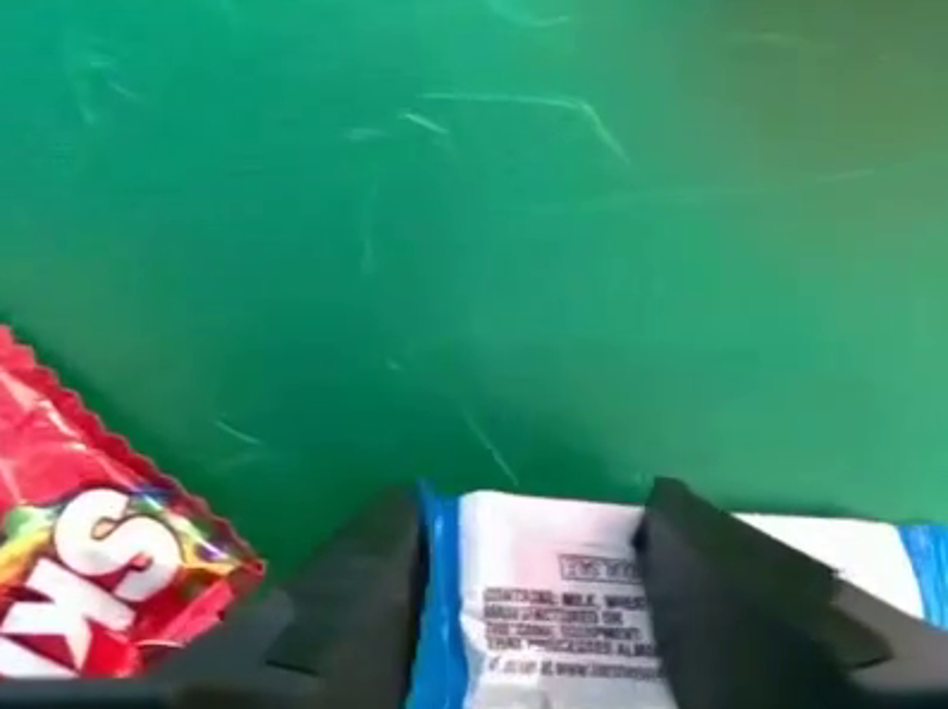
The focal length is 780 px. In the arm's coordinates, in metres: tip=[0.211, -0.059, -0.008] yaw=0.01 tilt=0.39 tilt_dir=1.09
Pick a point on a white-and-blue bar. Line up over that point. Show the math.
White-and-blue bar: pixel (569, 597)
Where the gripper would land: (541, 514)
Offset right in the image ≈ 0.000 m
Offset up in the image ≈ -0.009 m
Image right, in the arm's axes = (cos(yaw), sin(yaw)) = (cos(0.01), sin(0.01)) = (1.000, 0.010)
Image up, in the arm's axes = (-sin(yaw), cos(yaw)) = (-0.010, 1.000)
Move = offset right × image right + offset up × image up = 0.000 × (1.000, 0.010) + (-0.009) × (-0.010, 1.000) = (0.000, -0.009) m
Target = tip + move = (0.211, -0.059) + (0.000, -0.009) = (0.211, -0.068) m
Length of the move = √(0.000² + (-0.009)²) = 0.009 m
Lined up before moving (within 0.02 m)? 0.009 < 0.02, so yes
